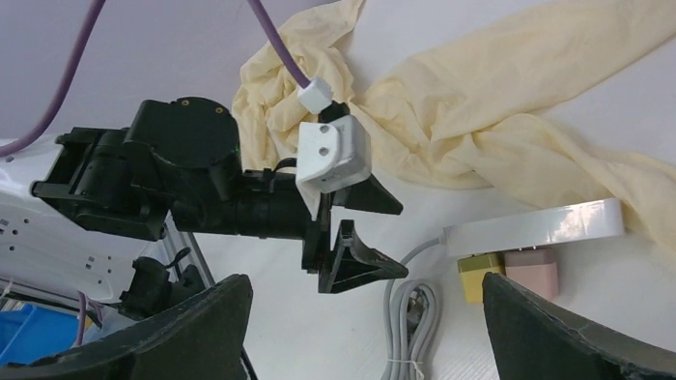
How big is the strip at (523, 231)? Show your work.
Real span ≈ 15.5 cm
Endpoints: (444, 245), (622, 215)
Span in pixels = √((622 - 444)² + (245 - 215)²) = 181 px
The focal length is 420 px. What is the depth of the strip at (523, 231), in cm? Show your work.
Depth = focal length × real span / span in pixels = 420 × 15.5 / 181 = 36.0 cm
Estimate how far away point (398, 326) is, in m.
0.433
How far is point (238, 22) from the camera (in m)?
0.821
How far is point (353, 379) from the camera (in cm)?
47.4
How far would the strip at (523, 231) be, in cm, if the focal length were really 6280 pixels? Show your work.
Depth = focal length × real span / span in pixels = 6280 × 15.5 / 181 = 537.8 cm
